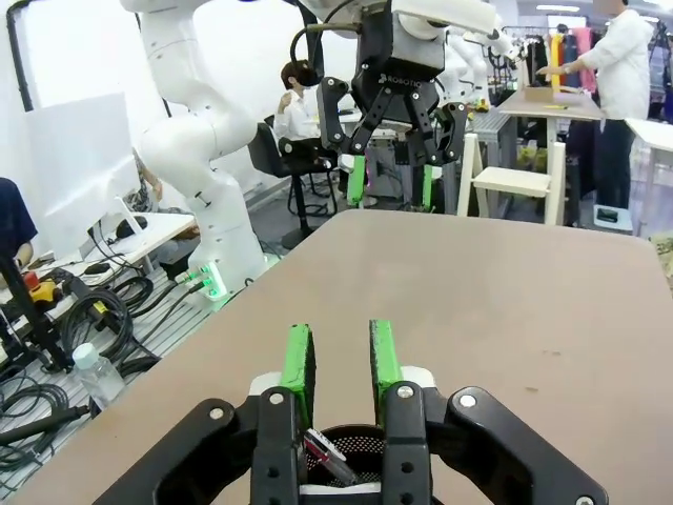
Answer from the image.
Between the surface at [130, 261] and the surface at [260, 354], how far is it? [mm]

672 mm

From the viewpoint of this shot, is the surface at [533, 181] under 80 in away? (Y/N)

Y

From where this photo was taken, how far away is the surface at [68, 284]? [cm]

74.9 cm

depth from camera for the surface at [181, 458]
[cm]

7.6 cm

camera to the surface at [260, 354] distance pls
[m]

0.418 m

